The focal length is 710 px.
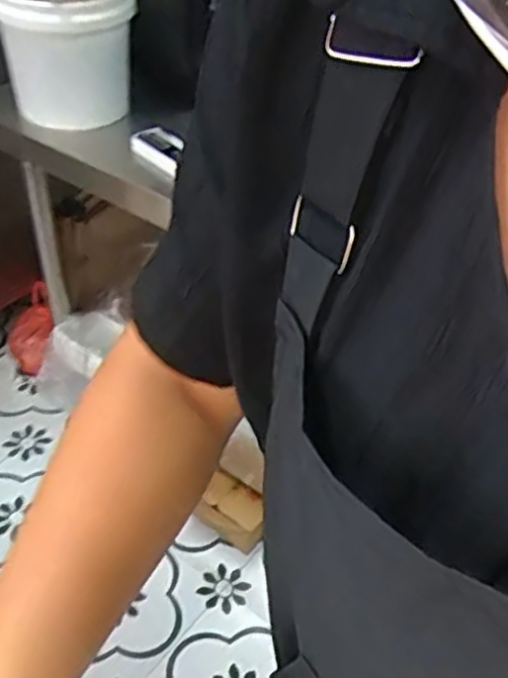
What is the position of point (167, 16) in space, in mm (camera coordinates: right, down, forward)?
(-137, -511, 1141)

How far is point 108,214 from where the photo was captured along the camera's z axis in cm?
149.3

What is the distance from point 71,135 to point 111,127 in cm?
7.0

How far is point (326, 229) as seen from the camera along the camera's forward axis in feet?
0.836

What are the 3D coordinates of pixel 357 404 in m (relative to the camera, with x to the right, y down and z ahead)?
(0.035, 0.022, 0.240)

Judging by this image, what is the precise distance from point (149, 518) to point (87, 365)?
112.1 centimetres

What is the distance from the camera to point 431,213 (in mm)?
217

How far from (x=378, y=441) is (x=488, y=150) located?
0.318ft

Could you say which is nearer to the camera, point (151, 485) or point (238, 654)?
point (151, 485)

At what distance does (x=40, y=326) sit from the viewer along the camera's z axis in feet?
5.598

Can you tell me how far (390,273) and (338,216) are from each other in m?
0.033

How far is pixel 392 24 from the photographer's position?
0.719 feet

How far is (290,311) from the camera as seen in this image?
0.275m

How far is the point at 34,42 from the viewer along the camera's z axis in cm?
108.5

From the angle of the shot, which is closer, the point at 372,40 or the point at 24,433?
the point at 372,40

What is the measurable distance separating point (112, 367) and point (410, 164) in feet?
0.687

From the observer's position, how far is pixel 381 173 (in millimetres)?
229

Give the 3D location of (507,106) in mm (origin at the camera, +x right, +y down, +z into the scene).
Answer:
(69, -63, 192)

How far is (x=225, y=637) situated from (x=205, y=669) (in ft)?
0.229

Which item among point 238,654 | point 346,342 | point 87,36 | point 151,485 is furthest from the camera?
point 238,654

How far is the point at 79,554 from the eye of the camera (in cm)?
34.8

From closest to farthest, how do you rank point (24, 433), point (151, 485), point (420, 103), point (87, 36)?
point (420, 103)
point (151, 485)
point (87, 36)
point (24, 433)

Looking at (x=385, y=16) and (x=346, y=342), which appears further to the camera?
(x=346, y=342)
